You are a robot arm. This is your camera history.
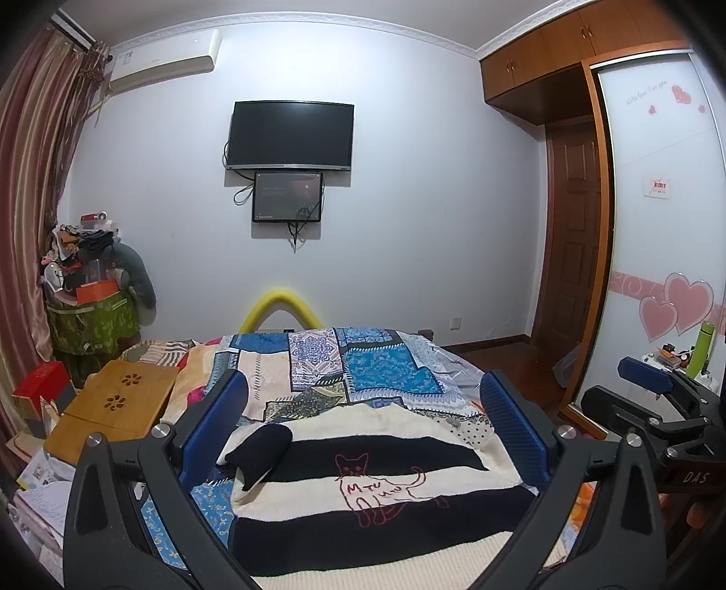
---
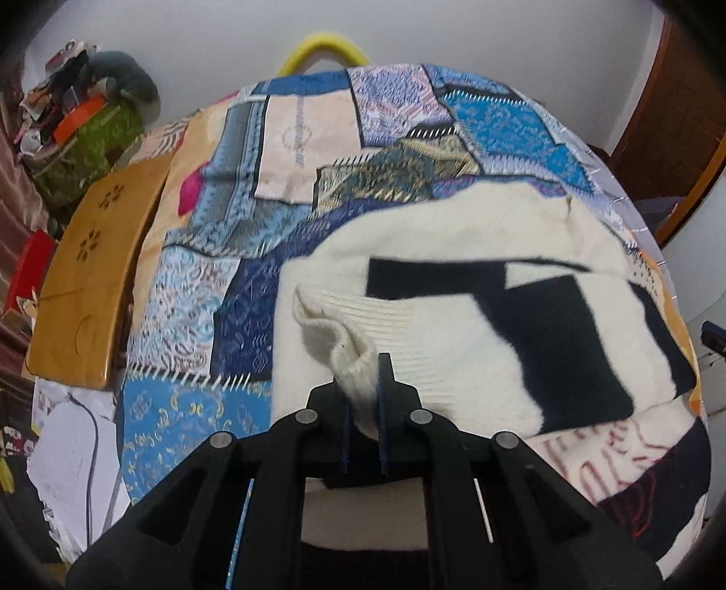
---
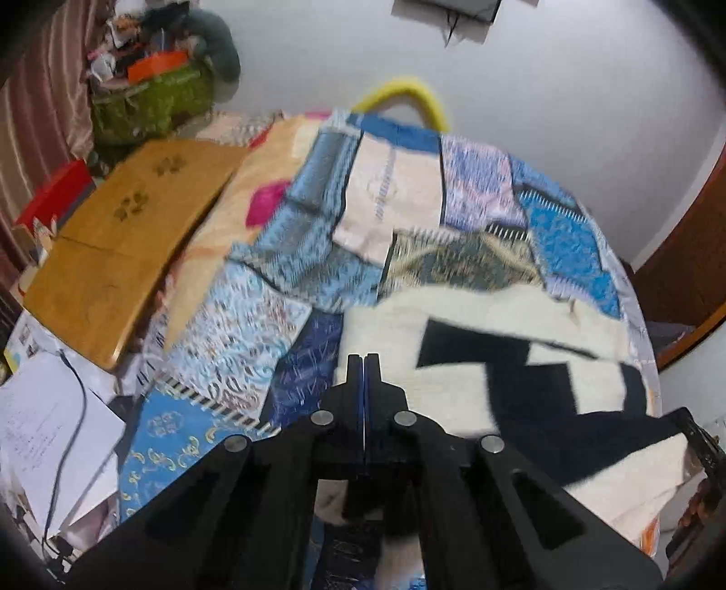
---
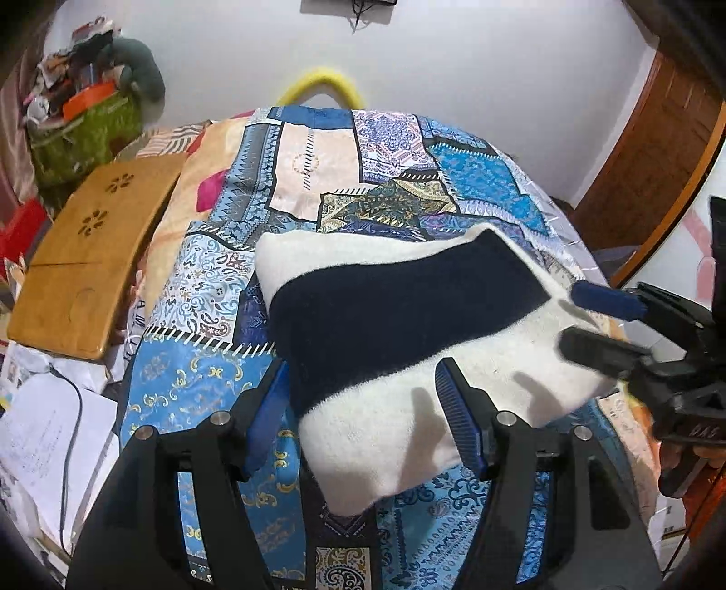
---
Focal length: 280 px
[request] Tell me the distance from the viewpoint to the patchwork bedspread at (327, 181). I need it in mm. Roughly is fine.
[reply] 503 millimeters
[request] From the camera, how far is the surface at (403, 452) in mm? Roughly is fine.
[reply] 118 millimeters
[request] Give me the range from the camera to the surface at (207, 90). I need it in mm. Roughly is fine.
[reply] 955 millimeters
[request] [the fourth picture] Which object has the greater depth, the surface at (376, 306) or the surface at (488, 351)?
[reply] The surface at (376, 306)
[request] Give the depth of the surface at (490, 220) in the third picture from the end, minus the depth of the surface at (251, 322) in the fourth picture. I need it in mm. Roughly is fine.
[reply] -56 millimeters
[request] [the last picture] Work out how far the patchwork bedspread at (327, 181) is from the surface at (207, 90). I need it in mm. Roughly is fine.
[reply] 1164 millimeters
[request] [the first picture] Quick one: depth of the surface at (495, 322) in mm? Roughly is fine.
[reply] 2214 millimeters
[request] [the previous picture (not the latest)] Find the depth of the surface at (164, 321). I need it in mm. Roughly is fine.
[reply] 297 millimeters
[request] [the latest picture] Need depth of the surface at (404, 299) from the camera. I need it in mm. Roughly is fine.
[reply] 187 millimeters
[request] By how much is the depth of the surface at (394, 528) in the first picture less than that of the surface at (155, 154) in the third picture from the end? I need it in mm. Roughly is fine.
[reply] 299 millimeters
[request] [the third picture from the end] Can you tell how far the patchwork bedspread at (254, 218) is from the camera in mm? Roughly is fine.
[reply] 338 millimeters
